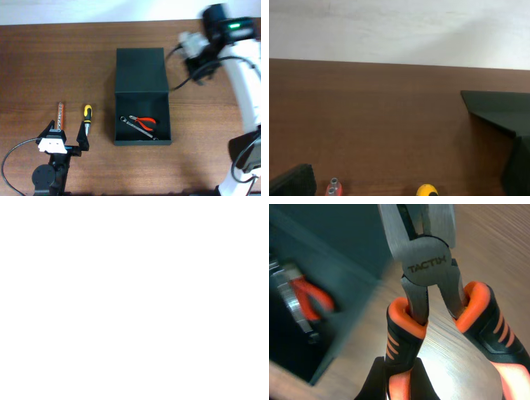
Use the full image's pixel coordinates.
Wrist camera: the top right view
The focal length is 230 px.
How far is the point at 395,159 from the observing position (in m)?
0.335

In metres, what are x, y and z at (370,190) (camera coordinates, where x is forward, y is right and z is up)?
(0.288, -0.035, -0.114)

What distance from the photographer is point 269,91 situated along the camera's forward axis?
48.2cm

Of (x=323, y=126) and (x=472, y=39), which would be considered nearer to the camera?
(x=323, y=126)

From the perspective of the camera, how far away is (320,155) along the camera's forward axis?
0.338m

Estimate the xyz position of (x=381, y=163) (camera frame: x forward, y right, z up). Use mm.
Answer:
(327, -24, -93)

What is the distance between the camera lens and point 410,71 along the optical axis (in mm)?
593

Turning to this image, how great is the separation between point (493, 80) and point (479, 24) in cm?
15.4

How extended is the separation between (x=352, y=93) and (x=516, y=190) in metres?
0.348

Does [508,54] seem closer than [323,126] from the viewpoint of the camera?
No

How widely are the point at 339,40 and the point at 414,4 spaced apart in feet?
0.693

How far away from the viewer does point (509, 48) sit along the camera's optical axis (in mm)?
612

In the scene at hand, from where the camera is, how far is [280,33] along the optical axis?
0.589m

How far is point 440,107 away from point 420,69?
0.597ft

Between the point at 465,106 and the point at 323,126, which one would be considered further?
the point at 465,106

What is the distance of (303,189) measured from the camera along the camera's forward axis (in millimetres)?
93

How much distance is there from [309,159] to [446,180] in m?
0.192

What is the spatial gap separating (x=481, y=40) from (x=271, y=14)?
20.67 inches

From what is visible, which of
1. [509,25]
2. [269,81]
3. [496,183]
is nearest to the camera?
[496,183]

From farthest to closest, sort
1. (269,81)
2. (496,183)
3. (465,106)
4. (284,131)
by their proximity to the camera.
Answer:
(269,81)
(465,106)
(284,131)
(496,183)

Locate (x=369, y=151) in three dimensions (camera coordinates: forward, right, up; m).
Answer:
(0.345, -0.043, -0.080)

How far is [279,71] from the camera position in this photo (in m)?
0.556

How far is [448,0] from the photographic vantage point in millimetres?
547
